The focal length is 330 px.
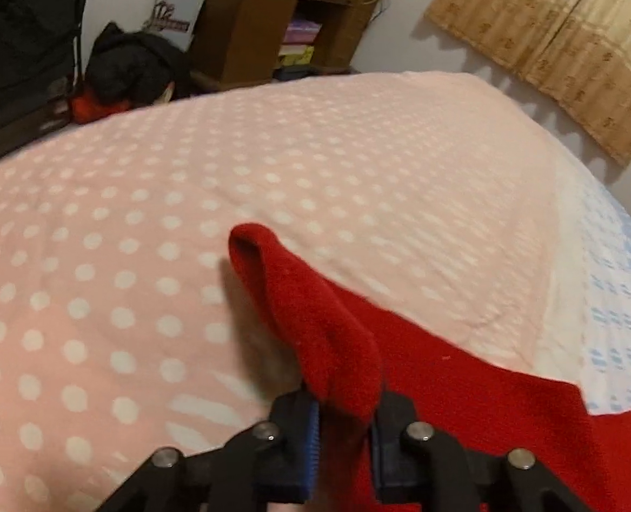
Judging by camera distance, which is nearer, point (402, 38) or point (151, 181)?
point (151, 181)

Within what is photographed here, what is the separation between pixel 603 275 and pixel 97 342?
0.49m

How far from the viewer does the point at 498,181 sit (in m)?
0.32

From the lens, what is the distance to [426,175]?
0.27m

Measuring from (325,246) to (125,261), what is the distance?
4.17 inches

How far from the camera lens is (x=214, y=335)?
133 mm

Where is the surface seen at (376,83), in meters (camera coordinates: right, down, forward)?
(0.078, -0.237, 0.401)

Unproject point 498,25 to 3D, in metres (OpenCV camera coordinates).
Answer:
(0.924, -1.260, 1.232)

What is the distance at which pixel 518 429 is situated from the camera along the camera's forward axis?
127 mm

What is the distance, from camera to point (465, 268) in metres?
0.21

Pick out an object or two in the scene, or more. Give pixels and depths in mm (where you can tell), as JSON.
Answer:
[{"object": "red sweater", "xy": [543, 435], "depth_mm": 126}, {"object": "wooden desk", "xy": [267, 8], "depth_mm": 1129}, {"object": "beige curtain", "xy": [585, 25]}, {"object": "bed", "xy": [110, 251], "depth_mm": 141}]

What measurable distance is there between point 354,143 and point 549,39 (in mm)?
1752

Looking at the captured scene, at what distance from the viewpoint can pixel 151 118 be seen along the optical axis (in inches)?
8.64

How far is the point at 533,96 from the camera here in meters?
1.37

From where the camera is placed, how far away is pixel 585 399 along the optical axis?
16.3 centimetres

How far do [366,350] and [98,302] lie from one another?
4.59 inches

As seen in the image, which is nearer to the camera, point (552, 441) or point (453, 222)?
point (552, 441)

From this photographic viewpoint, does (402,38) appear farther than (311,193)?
Yes
